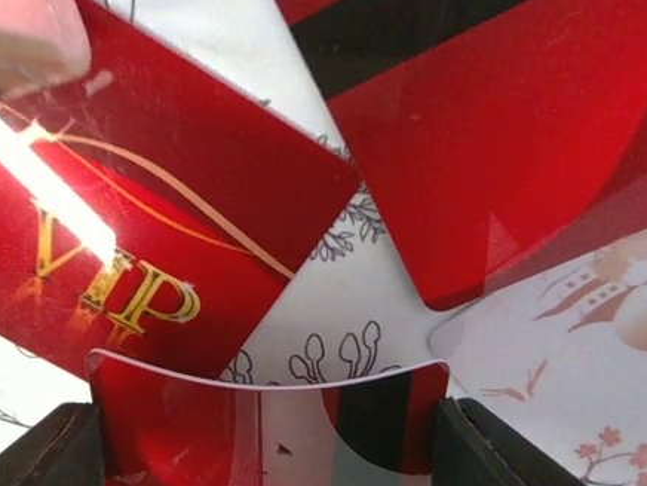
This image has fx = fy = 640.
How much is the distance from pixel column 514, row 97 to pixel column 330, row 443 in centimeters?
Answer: 5.5
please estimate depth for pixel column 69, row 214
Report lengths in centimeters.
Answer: 9.0
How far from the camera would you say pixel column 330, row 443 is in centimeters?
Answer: 9.6
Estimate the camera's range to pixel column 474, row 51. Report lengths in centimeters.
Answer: 8.3
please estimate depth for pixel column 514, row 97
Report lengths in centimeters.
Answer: 8.6
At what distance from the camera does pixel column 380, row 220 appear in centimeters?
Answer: 9.3
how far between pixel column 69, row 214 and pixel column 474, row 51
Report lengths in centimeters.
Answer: 6.0
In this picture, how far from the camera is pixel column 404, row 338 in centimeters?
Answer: 10.1
